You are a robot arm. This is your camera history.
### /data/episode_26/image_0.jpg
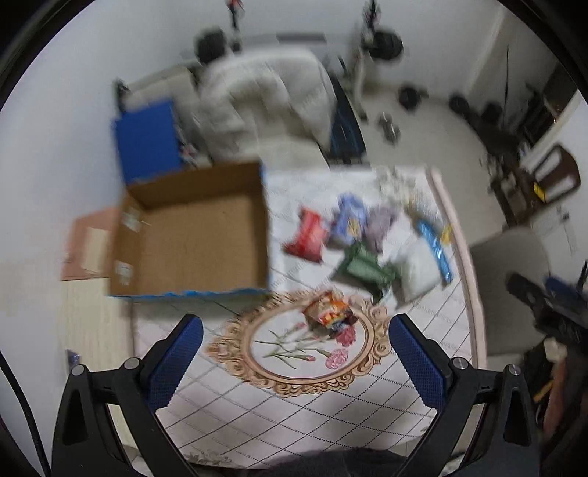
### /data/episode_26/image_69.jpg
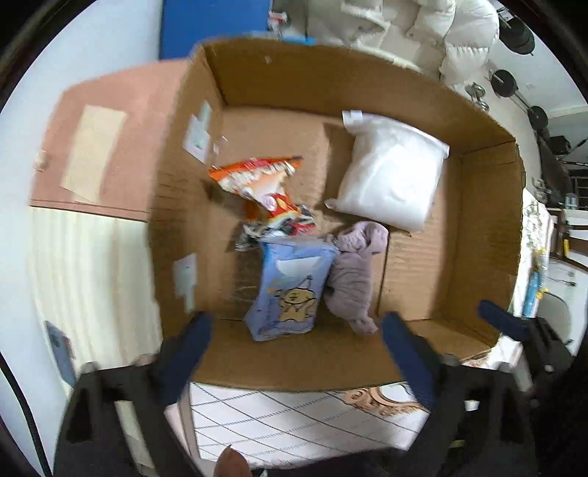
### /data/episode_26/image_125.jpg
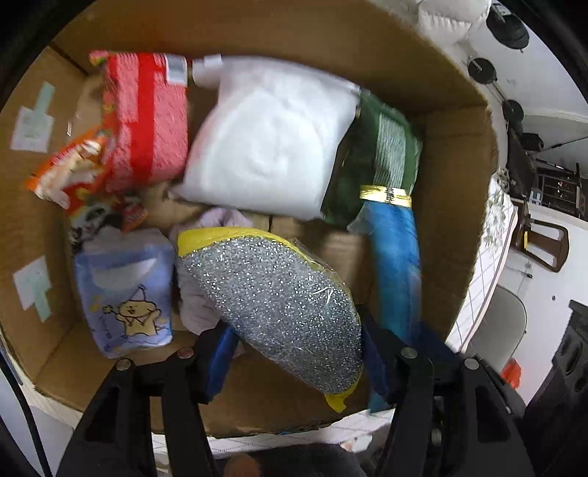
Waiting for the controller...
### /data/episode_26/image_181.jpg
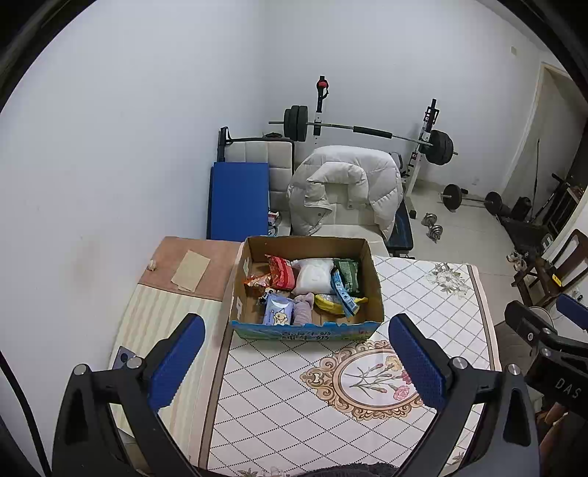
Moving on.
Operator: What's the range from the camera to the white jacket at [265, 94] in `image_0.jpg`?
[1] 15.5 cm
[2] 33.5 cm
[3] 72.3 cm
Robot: 3
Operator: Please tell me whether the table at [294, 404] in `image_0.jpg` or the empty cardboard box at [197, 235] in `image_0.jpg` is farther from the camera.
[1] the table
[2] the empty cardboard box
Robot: 2
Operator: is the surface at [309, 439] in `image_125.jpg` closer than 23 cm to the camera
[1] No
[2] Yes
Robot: 1
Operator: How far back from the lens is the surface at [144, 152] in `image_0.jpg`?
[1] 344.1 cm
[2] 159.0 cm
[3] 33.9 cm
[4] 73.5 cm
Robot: 4
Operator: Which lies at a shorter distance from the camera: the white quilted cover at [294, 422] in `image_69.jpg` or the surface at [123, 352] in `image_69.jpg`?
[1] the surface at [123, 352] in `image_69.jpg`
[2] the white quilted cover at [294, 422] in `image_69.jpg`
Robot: 1
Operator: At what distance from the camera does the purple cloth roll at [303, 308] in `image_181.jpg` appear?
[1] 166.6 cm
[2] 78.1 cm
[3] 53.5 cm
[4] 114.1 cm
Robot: 3
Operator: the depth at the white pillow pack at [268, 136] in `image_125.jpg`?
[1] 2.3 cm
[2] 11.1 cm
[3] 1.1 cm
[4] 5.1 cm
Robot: 2
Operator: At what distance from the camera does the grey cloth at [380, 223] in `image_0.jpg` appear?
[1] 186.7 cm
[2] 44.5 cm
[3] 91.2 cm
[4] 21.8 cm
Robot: 2
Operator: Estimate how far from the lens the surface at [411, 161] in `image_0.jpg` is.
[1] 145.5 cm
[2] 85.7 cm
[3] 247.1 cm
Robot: 1
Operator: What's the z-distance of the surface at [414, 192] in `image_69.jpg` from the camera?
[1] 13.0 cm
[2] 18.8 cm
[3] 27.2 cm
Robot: 2
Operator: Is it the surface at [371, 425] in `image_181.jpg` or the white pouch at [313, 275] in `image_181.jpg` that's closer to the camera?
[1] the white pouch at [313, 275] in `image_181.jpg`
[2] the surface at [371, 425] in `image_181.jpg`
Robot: 2
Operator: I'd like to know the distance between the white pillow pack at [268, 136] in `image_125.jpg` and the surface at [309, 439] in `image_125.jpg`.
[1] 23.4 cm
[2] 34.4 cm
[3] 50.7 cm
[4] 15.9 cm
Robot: 3
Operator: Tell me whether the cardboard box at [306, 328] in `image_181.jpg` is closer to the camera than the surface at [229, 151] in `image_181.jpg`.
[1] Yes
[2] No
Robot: 1
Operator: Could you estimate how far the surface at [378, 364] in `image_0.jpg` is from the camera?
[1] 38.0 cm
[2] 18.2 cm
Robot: 1
